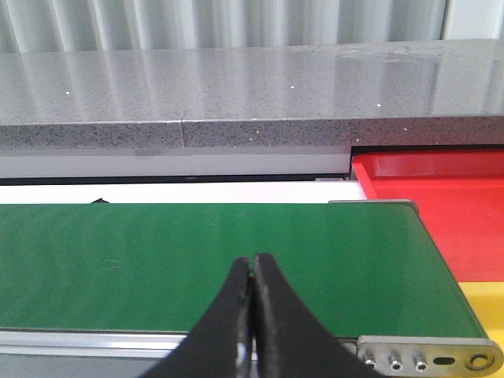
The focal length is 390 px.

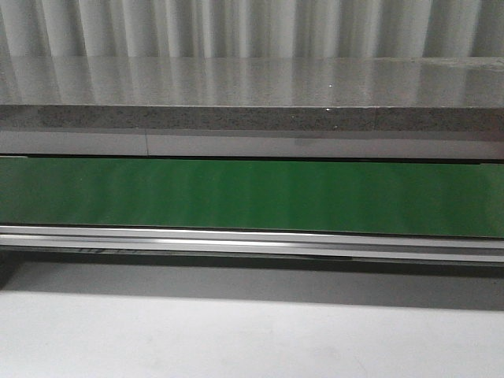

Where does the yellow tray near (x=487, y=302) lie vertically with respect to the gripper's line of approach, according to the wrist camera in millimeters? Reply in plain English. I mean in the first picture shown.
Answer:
Nudge it 125 millimetres down.
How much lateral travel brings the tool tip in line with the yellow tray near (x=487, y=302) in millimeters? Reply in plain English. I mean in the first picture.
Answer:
Estimate: 180 millimetres to the right.
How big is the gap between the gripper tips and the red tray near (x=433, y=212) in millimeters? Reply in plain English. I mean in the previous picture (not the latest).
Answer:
roughly 409 millimetres
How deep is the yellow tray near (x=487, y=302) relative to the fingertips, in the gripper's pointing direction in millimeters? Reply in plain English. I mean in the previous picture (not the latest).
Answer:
Something like 154 millimetres.
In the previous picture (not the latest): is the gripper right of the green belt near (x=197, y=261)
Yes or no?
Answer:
yes
